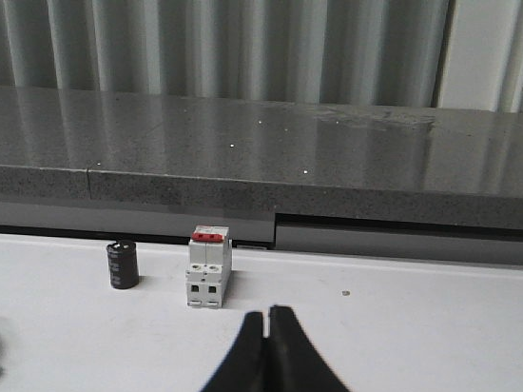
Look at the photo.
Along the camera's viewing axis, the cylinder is 0.49 metres out.
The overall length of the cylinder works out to 0.05 metres.
